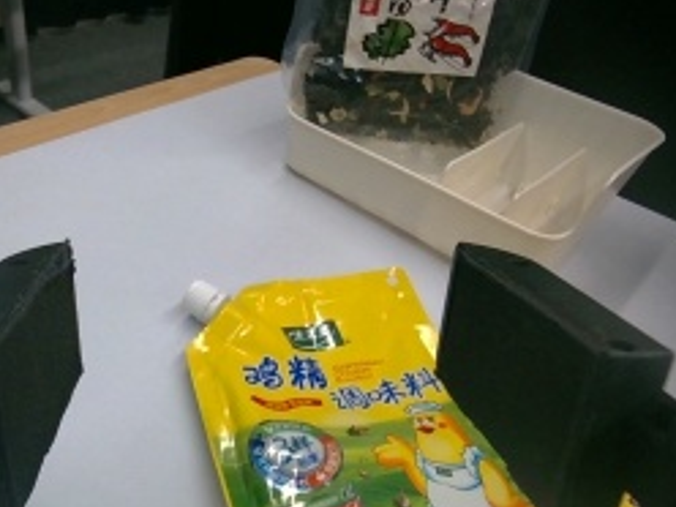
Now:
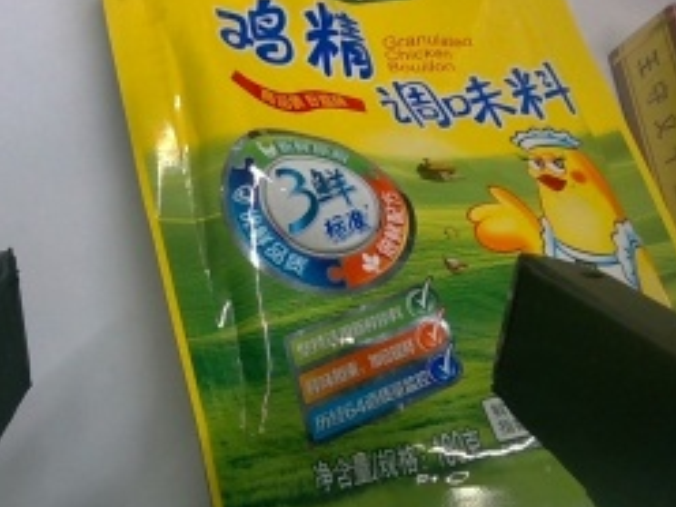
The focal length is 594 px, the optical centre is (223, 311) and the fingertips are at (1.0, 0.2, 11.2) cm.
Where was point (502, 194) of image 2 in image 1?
[394, 438]
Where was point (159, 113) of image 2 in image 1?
[218, 417]
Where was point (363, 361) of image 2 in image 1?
out of view
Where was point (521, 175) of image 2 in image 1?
[407, 428]
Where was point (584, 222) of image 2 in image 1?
[443, 448]
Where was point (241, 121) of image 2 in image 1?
[256, 417]
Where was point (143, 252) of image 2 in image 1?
[212, 480]
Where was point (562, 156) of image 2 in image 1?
[433, 415]
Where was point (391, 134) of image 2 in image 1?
[336, 415]
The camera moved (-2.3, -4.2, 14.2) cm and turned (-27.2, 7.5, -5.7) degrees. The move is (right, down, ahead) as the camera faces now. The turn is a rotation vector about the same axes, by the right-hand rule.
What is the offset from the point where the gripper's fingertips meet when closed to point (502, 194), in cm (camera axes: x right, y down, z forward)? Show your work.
Same point in image 1: (394, 438)
Lens distortion: small
Corrected for the turn = (394, 438) rotated by (27.2, -7.5, 5.7) degrees = (313, 163)
Shift in x = 313 - 502 = -189 px
Pixels from centre = 313 - 223 = 90 px
Depth = (focal length * move right - pixels from centre * move ahead) / shift = (594 * (-2.3) - 90 * 14.2) / (-189) = (-1366.2 - 1278) / (-189) = -2644.2 / (-189) = 14.0 cm
Right of the camera = (x - centre x) * depth / focal length = (502 - 223) * 14.0 / 594 = 6.6 cm
Down from the camera = (y - centre y) * depth / focal length = (194 - 311) * 14.0 / 594 = -2.8 cm
Offset = (right, down, depth) - fingertips = (6.6, -2.8, 14.0) - (1.0, 0.2, 11.2) = (5.6, -3.0, 2.8) cm
Would closing now pinch that exact spot? no
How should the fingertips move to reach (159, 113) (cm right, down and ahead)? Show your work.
Same point in image 1: (218, 417)
Lens distortion: small, but the shift is too small to rely on once the turn is undone
Depth by eye: about 12.8 cm
Right of the camera = (x - centre x) * depth / focal length = (159 - 223) * 12.8 / 594 = -1.4 cm
Down from the camera = (y - centre y) * depth / focal length = (113 - 311) * 12.8 / 594 = -4.3 cm
Offset = (right, down, depth) - fingertips = (-1.4, -4.3, 12.8) - (1.0, 0.2, 11.2) = (-2.4, -4.5, 1.6) cm
Would closing now pinch that exact spot? no
